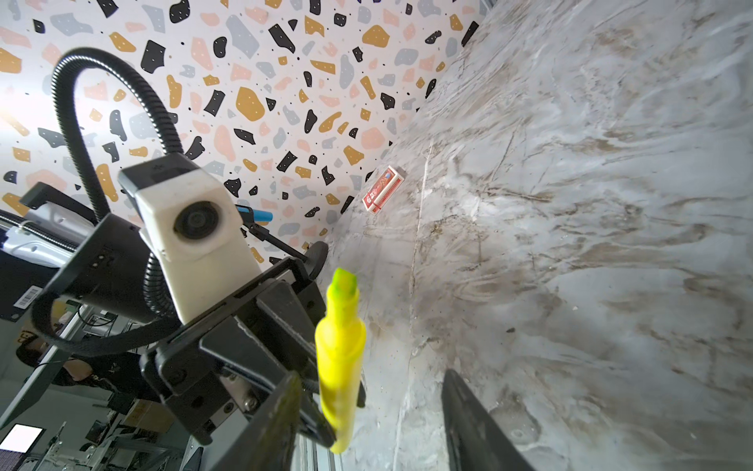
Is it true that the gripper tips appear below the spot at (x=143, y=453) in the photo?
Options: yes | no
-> no
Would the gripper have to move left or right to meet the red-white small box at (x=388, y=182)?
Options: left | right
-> right
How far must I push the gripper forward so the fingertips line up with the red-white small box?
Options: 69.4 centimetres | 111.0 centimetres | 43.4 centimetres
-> 43.4 centimetres
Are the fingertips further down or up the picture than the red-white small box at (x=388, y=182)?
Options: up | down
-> down
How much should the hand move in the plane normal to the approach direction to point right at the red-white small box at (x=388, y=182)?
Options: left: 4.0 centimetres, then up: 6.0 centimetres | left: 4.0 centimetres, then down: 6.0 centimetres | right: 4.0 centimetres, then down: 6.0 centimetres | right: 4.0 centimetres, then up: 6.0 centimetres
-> right: 4.0 centimetres, then down: 6.0 centimetres
